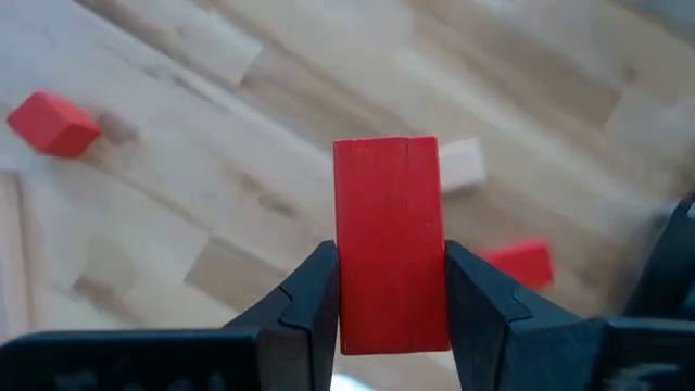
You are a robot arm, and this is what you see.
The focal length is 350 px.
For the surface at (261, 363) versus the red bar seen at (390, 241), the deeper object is the red bar seen at (390, 241).
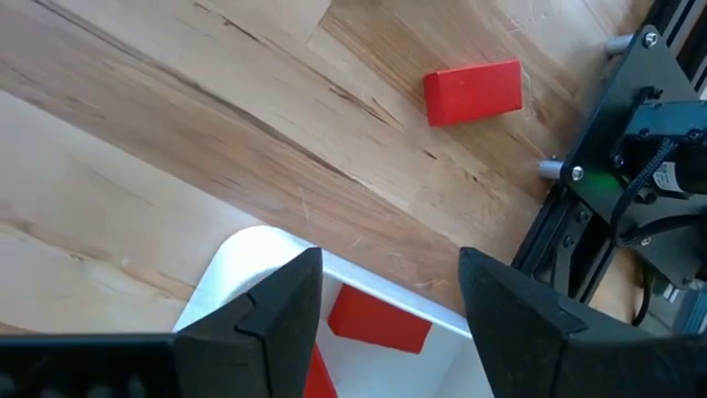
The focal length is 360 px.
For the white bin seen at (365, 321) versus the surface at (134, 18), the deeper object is the white bin seen at (365, 321).
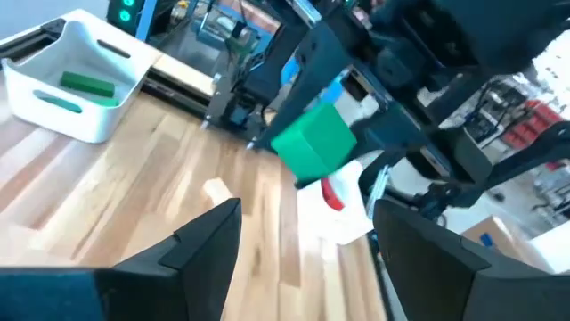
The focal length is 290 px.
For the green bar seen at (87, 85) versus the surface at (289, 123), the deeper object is the green bar seen at (87, 85).
